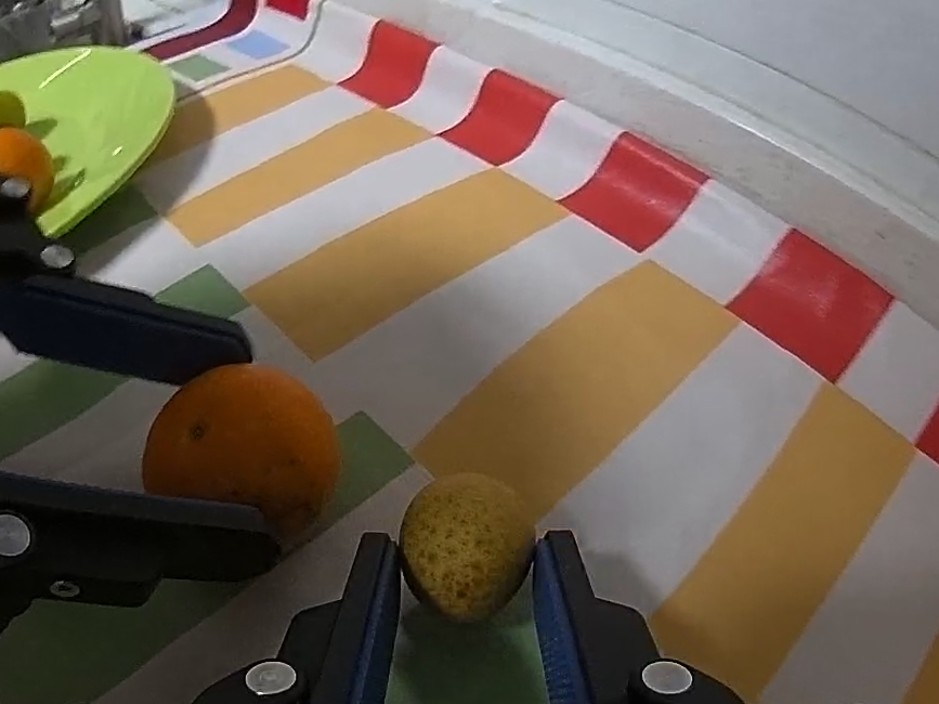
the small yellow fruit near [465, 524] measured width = 2.4 cm
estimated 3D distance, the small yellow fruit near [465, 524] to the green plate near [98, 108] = 26.0 cm
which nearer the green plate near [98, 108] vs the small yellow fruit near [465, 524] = The small yellow fruit
